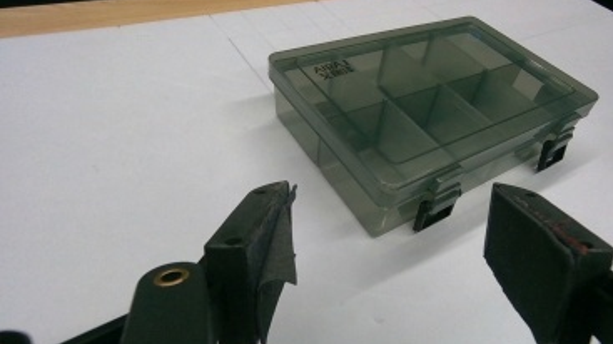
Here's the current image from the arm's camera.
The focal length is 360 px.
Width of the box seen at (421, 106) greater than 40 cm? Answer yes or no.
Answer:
No.
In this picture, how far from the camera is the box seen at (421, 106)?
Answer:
Roughly 10.0 in.
